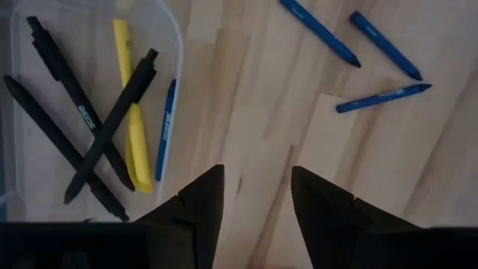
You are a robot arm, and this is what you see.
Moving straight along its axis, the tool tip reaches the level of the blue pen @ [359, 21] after 11.5 centimeters.
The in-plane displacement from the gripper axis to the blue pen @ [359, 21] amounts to 8.5 centimeters to the right and 7.7 centimeters up.
